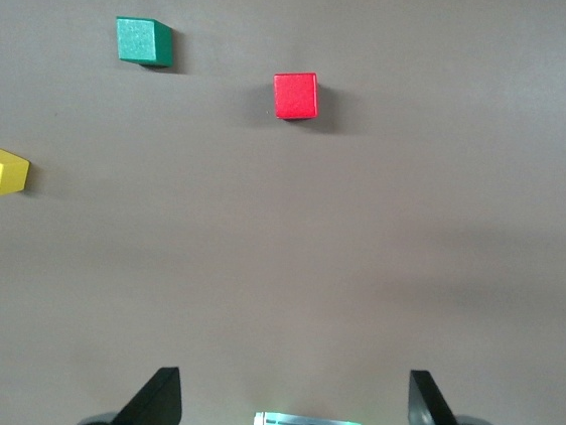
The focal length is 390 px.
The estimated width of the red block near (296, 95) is 5.1 centimetres.
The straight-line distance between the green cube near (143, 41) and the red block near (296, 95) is 21.0 centimetres.
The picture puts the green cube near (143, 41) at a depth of 48.3 centimetres.
